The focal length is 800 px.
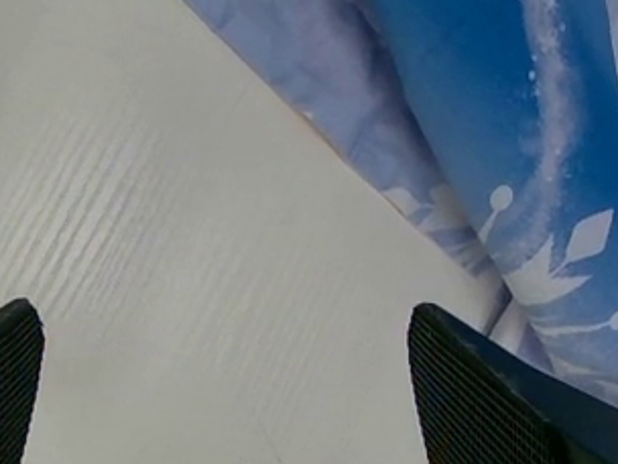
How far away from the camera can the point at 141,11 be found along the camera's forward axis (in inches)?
10.46

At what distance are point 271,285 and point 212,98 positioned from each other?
7.8 centimetres

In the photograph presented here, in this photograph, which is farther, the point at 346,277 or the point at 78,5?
the point at 346,277

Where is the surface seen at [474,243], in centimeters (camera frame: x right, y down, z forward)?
(7.3, 0.5, 36.4)

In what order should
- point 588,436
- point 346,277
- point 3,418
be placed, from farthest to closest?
1. point 346,277
2. point 3,418
3. point 588,436

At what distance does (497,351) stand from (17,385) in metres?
0.079

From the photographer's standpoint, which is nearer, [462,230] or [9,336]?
[9,336]

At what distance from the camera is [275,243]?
314mm

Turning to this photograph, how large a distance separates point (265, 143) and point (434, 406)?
17.9cm

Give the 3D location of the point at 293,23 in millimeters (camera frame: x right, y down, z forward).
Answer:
(-6, -77, 294)

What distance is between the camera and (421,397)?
0.148 m

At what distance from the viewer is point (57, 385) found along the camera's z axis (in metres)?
0.278

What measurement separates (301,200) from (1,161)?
0.384ft

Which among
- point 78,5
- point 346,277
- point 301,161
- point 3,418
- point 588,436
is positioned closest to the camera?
point 588,436

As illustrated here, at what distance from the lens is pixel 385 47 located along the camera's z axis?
316mm

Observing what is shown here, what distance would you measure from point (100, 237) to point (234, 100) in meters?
0.070

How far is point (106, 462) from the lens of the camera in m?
0.295

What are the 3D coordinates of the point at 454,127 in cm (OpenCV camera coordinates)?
(5.3, -3.8, 29.7)

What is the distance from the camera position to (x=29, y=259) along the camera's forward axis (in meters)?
0.263

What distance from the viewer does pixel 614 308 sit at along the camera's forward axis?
342 mm

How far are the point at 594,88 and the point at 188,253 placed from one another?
16.9 centimetres

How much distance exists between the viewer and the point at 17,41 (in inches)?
9.69

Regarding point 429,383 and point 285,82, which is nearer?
point 429,383
